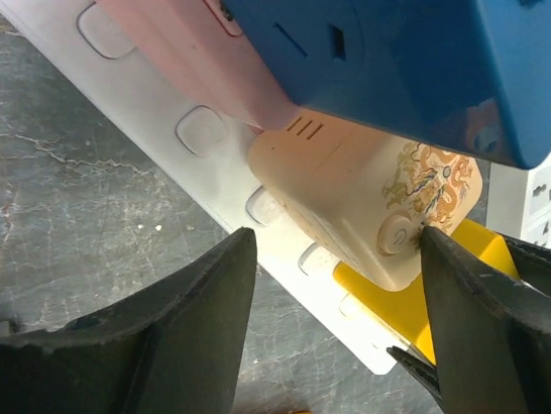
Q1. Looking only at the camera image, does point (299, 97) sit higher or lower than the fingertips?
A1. higher

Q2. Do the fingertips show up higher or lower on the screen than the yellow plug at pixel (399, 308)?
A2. higher

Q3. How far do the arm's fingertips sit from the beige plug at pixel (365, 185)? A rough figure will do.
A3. approx. 3 centimeters

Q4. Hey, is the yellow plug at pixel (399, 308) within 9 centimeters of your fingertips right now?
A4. yes

